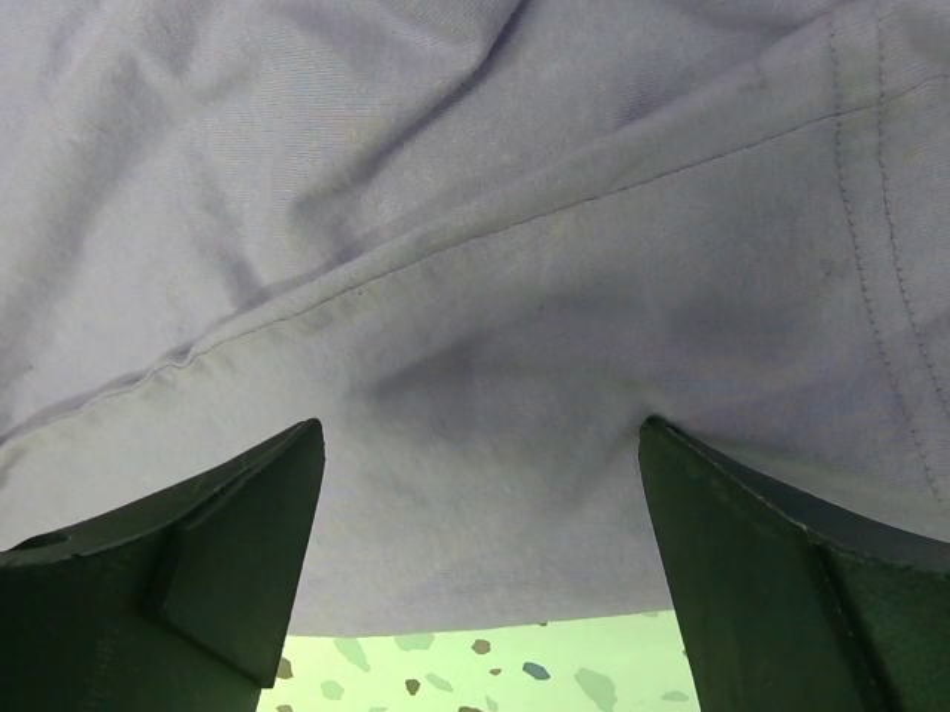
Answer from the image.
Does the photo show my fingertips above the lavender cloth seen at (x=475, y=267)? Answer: No.
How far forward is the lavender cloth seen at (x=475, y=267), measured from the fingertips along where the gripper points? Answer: 0.031 m ahead.
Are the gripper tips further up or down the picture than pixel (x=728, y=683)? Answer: In the picture, the gripper tips appear further up.
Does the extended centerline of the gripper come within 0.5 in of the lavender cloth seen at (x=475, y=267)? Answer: No
